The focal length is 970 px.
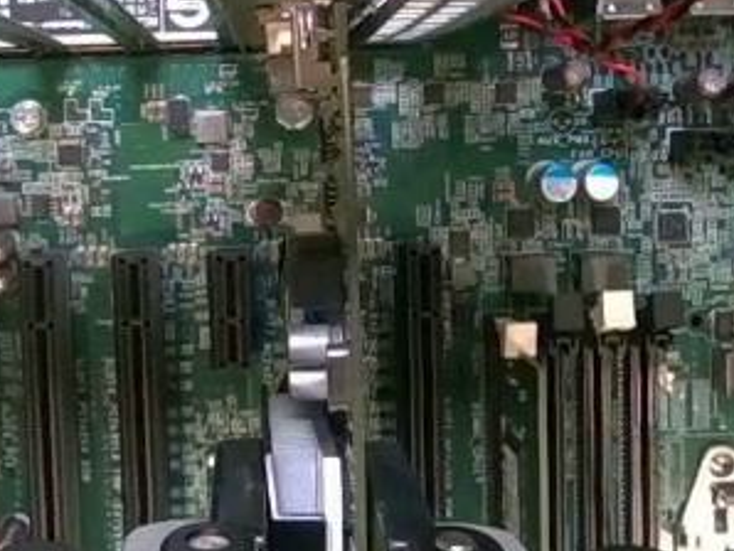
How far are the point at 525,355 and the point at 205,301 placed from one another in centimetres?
6.8

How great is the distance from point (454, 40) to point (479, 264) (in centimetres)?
5.0

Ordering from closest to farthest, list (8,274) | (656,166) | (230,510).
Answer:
(230,510) < (8,274) < (656,166)

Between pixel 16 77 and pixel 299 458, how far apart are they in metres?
0.114

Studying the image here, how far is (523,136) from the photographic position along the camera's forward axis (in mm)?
217

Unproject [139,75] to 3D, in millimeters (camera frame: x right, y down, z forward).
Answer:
(-50, -44, 205)

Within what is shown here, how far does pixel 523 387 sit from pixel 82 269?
0.101 meters

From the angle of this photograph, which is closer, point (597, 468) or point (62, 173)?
point (62, 173)

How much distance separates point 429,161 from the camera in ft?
0.707

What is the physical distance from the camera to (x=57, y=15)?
0.146 metres

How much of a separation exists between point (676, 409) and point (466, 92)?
85 mm

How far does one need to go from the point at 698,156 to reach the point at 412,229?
6.5cm

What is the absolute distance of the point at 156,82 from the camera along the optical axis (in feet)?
0.676

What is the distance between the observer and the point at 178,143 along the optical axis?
0.684 feet

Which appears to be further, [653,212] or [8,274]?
[653,212]

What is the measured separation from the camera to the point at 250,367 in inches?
8.55

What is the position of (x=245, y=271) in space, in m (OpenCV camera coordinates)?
(-0.026, -0.001, 0.208)

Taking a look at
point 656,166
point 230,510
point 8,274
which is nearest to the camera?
point 230,510

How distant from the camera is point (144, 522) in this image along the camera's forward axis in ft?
0.708

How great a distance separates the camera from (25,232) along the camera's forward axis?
207 millimetres

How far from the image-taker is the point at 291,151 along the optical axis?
0.695 ft

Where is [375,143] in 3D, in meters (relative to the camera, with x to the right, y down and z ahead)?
(0.002, -0.029, 0.214)

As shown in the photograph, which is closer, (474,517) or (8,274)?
(8,274)
